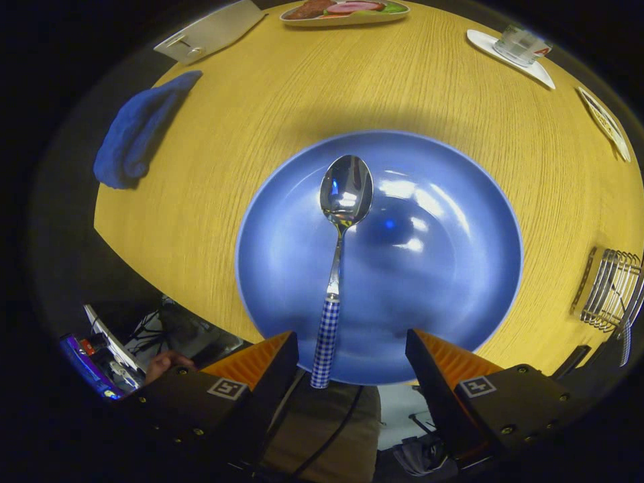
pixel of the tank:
Not visible
blue plate (x, y):
x=457, y=268
the spot at x=256, y=111/the spot at x=375, y=218 closer to camera:
The spot at x=375, y=218
